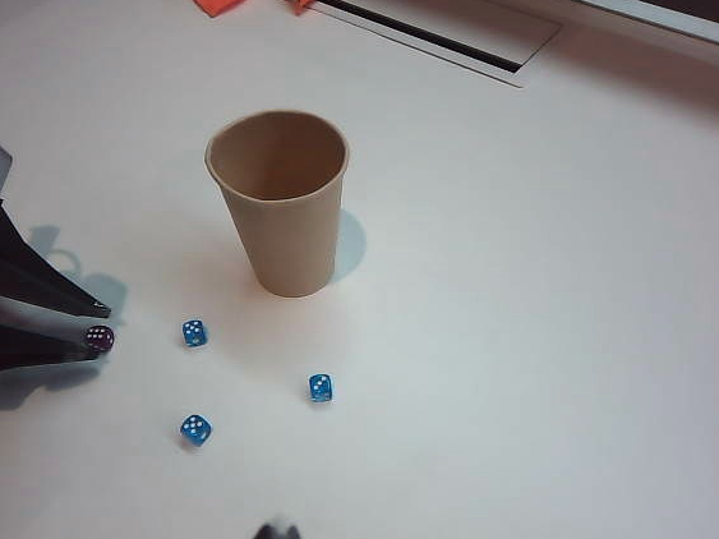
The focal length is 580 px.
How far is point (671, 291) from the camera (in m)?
0.356
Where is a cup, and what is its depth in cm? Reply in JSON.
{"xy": [279, 162], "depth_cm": 35.2}
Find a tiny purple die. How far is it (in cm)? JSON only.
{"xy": [100, 337], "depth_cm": 34.4}
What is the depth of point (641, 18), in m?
0.531
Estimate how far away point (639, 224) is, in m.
0.389
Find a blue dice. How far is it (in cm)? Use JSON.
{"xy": [196, 429], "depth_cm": 30.5}
